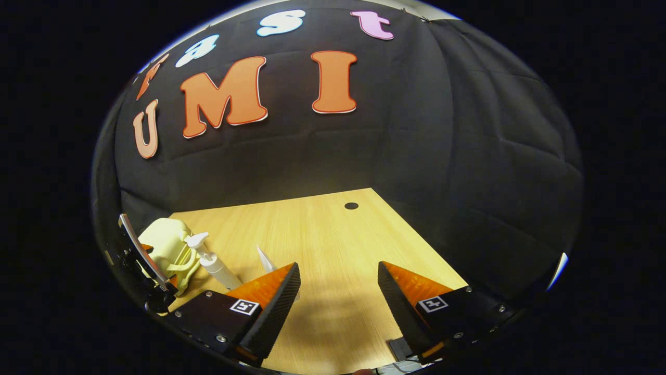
**At which pixel can you see the table, and how far away, in metres?**
<338, 234>, 0.481 m

**Find the pump bottle and give the pixel.**
<213, 263>

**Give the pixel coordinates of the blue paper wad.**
I can't tell, because I don't see any blue paper wad.

